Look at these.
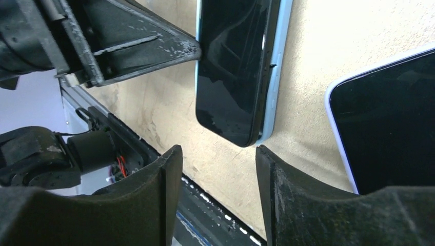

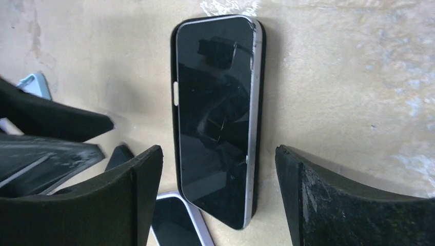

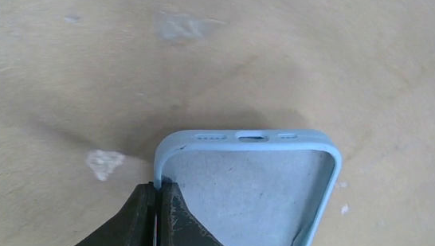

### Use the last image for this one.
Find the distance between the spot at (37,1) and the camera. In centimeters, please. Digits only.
12

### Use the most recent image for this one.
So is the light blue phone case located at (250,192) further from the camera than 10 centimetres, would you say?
Yes

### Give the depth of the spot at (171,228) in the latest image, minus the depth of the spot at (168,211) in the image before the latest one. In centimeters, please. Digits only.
-13

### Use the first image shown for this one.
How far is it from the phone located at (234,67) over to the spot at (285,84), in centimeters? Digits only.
4

